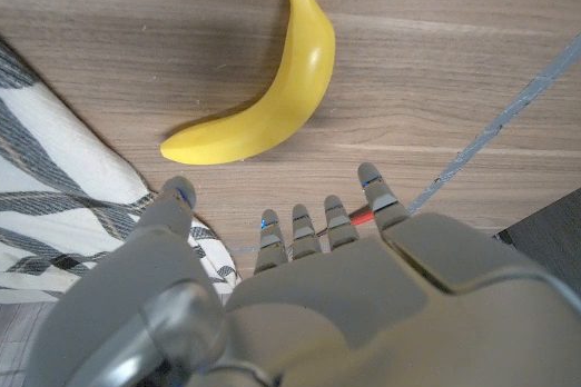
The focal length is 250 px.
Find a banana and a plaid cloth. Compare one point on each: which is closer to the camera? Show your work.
Banana: pixel (226, 139), depth ≈ 20.4 cm
Plaid cloth: pixel (36, 198), depth ≈ 27.8 cm
Compare the depths: 20.4 < 27.8
Closer: banana
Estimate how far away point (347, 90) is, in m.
0.200
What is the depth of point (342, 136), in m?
0.240
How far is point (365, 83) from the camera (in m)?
0.196
